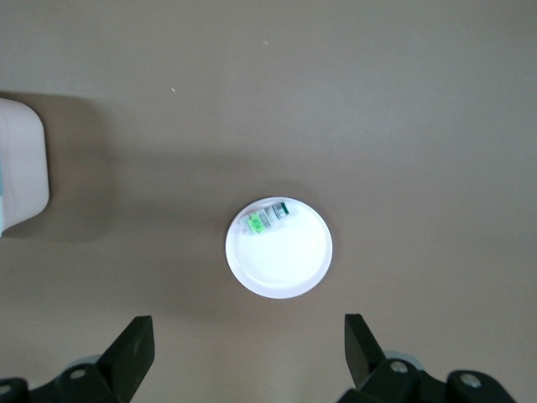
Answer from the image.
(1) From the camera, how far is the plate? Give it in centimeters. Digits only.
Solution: 58
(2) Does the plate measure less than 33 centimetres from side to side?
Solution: Yes.
